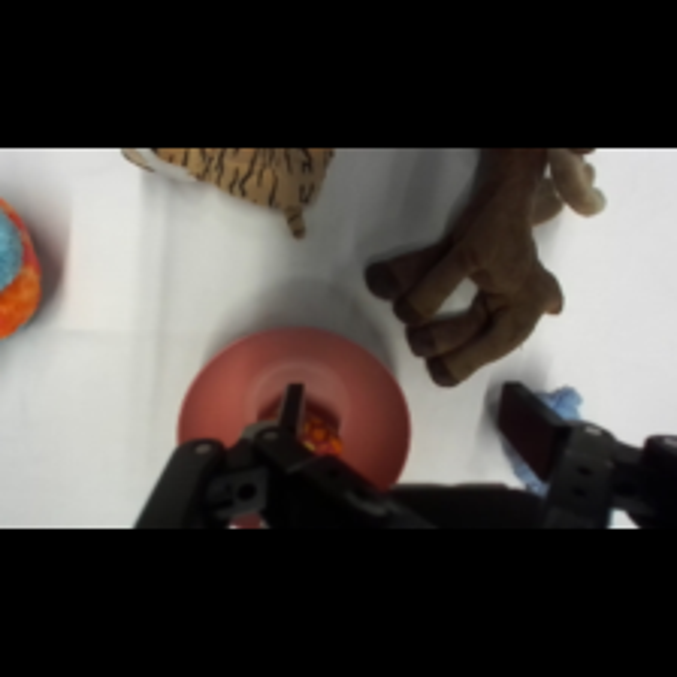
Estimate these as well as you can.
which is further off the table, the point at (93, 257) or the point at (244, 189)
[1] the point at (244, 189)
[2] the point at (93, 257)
[1]
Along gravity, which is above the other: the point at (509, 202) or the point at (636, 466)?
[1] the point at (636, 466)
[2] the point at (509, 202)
[1]
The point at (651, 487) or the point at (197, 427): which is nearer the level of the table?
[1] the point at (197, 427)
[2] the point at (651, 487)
[1]
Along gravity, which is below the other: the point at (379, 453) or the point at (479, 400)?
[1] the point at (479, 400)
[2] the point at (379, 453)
[1]
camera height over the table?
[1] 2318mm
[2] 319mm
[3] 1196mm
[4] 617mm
[2]
